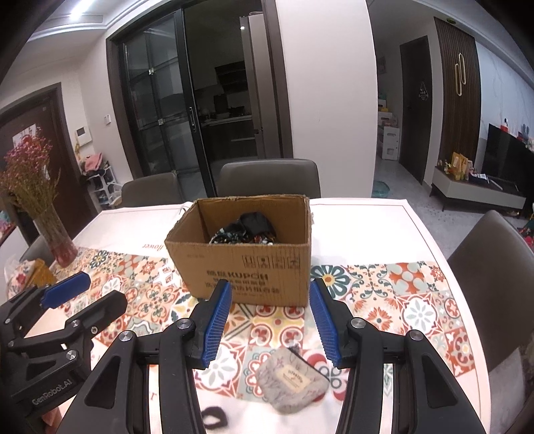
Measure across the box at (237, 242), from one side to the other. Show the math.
Real size ≈ 20.3 cm
Edge pixels: (237, 301), (238, 197)
Size in the image = √((238 - 237)² + (301 - 197)²) = 104 px
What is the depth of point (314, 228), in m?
0.544
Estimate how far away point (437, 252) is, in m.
0.394
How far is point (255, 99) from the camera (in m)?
1.377
